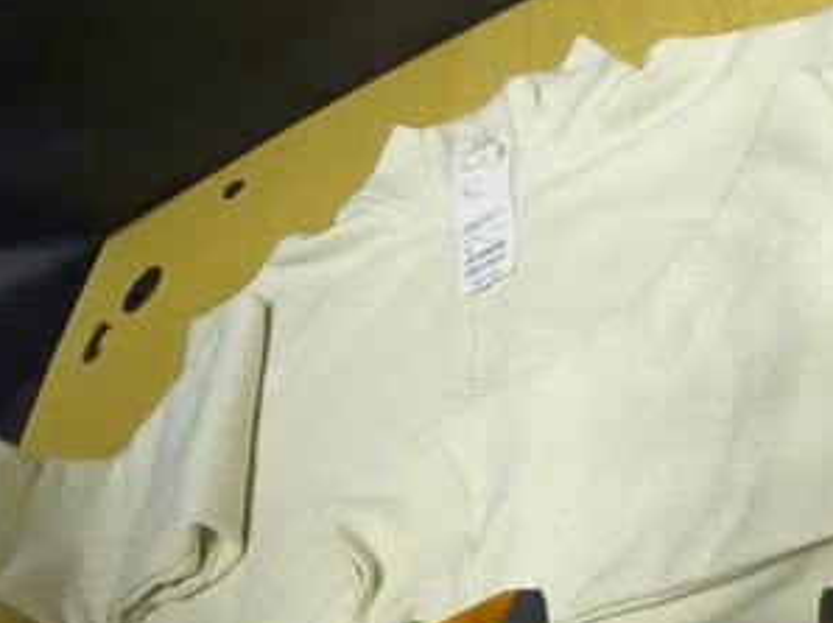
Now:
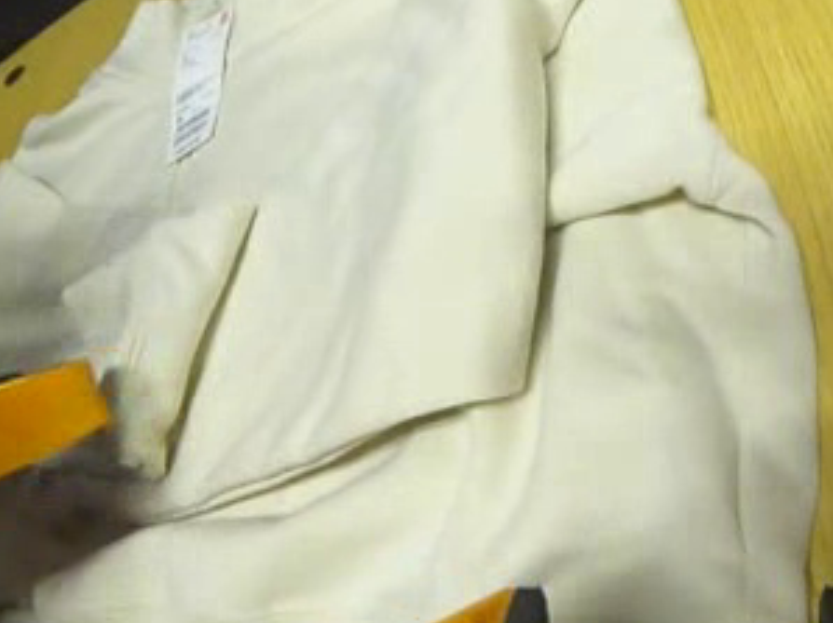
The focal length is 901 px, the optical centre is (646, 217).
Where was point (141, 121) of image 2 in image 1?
[419, 248]
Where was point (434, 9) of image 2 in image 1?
[792, 165]
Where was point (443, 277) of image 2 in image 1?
out of view
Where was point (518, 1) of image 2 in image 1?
out of view
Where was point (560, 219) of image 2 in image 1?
out of view
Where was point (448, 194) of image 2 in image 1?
out of view
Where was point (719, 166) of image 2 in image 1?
out of view
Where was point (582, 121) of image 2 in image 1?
out of view
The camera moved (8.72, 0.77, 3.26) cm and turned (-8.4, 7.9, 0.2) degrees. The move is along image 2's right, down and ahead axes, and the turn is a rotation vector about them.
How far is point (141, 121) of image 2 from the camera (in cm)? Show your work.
Match in image 1: (419, 248)
Lens distortion: too large to triangulate
Depth by eye ≈ 45.4 cm
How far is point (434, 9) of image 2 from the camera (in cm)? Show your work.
Match in image 1: (792, 165)
Lens distortion: too large to triangulate
Depth by eye ≈ 31.6 cm
